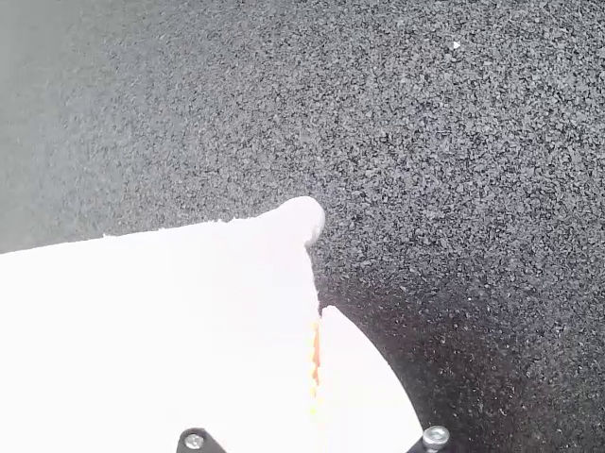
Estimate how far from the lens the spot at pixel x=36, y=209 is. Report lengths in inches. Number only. 13.8
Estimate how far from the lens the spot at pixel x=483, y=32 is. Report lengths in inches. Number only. 6.7
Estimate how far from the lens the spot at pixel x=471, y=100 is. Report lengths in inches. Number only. 6.8
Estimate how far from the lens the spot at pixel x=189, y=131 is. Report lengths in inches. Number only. 9.9
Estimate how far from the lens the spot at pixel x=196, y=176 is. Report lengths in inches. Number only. 9.7
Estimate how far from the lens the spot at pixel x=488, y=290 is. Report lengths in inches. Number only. 6.5
